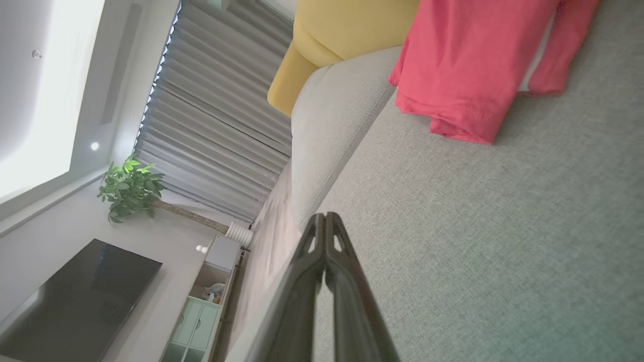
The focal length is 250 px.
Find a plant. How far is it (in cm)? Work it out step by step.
Position in the image: (131, 187)
Edges: (117, 223), (140, 167)
Size in the image = sqrt((140 - 117)**2 + (223 - 167)**2) = 61 px
Real size ~ 71.9 cm
Distance = focal length * real size / size in the image = 250 * 71.9 / 61 = 294.7 cm
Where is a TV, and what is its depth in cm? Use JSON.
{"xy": [61, 328], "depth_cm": 174.6}
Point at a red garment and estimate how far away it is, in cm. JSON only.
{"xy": [473, 39], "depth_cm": 18.2}
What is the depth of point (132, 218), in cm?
301.5
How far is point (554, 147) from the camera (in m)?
0.135
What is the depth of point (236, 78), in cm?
322.9
